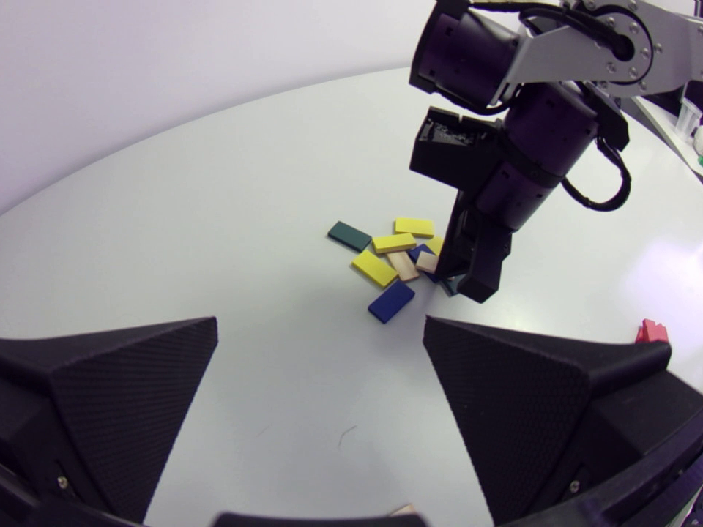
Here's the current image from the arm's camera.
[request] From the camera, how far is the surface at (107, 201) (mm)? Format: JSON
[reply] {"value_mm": 385}
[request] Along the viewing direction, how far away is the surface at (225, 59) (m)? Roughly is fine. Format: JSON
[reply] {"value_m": 0.48}
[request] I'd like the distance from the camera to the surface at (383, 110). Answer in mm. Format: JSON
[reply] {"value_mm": 517}
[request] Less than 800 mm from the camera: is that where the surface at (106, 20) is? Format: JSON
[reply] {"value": true}
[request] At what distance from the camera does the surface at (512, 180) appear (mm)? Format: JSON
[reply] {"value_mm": 193}
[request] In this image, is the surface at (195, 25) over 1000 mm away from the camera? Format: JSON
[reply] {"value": false}
